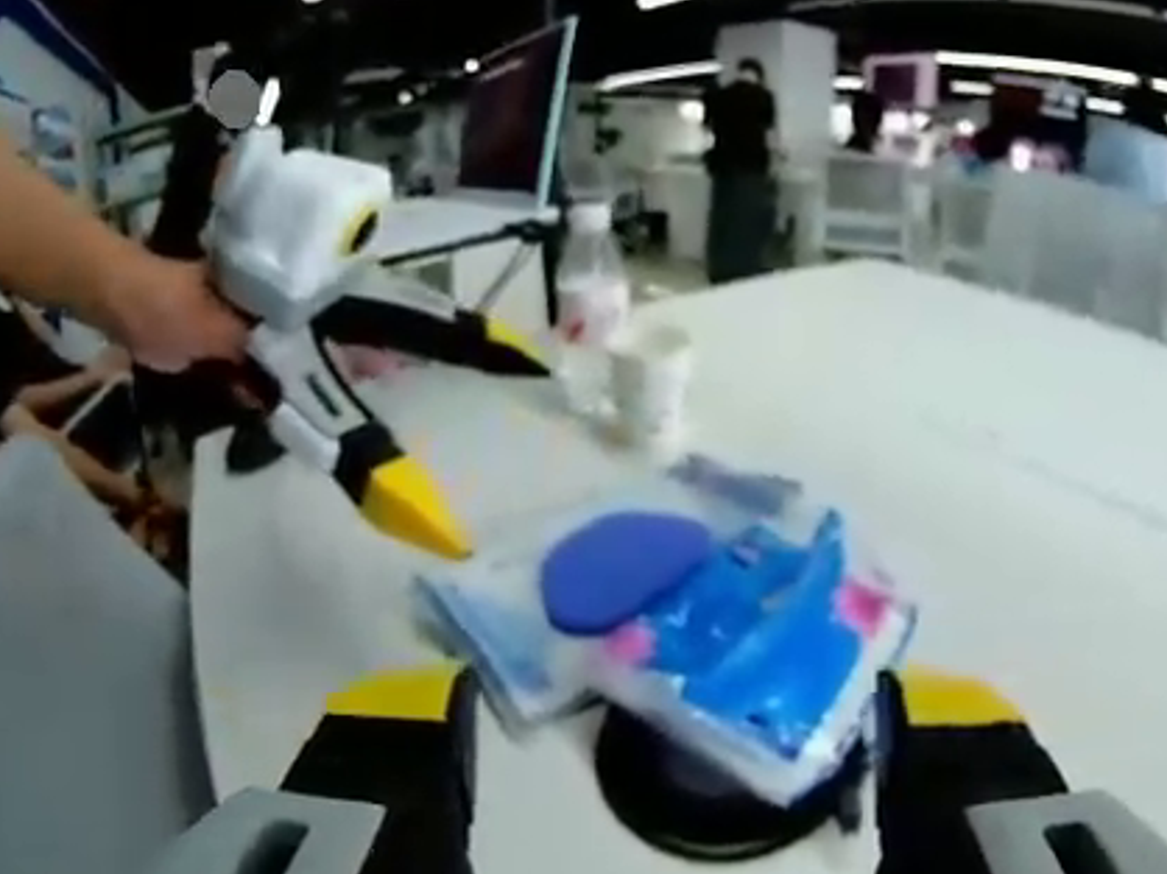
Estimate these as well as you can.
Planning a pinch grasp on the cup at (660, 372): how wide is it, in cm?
Approximately 5.6 centimetres
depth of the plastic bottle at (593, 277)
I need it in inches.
Approximately 18.7 inches
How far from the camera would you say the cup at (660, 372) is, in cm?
Approximately 42.5 centimetres
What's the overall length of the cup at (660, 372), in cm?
Approximately 10.1 centimetres
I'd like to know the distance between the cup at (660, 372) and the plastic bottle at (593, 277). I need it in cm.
Approximately 11.1 centimetres
